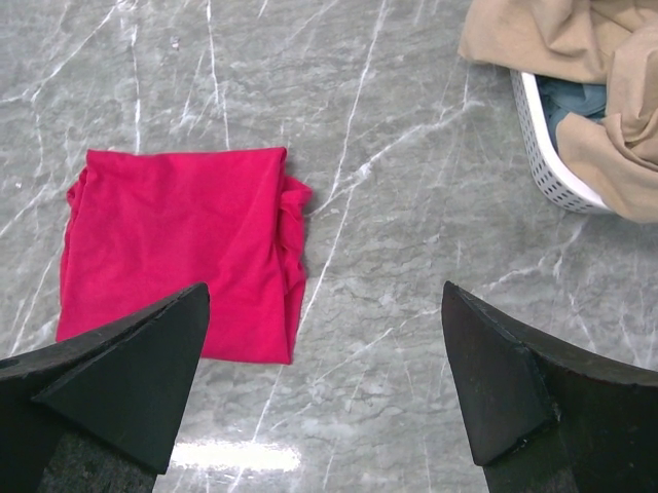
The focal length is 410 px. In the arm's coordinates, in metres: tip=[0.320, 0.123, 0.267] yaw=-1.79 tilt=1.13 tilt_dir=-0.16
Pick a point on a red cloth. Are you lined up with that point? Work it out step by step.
Red cloth: pixel (160, 223)
Spot straight below the gripper: (364, 329)
Offset right in the image ≈ -0.205 m
Offset up in the image ≈ 0.104 m
Image right, in the arm's axes = (cos(yaw), sin(yaw)) = (cos(-1.79), sin(-1.79)) = (-0.217, -0.976)
Image up, in the arm's axes = (-sin(yaw), cos(yaw)) = (0.976, -0.217)
Move = offset right × image right + offset up × image up = -0.205 × (-0.217, -0.976) + 0.104 × (0.976, -0.217) = (0.146, 0.178) m
New position = tip + move = (0.320, 0.123) + (0.146, 0.178) = (0.466, 0.301) m
Distance to move = √(0.146² + 0.178²) = 0.230 m
Lined up (within 0.02 m)? 0.230 ≥ 0.02, so no
